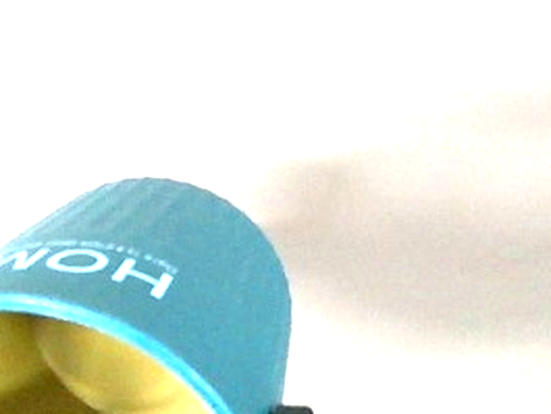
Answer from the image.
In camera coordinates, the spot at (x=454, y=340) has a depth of 37 centimetres.
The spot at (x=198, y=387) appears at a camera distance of 13 centimetres.
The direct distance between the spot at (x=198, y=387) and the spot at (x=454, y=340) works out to 25 centimetres.
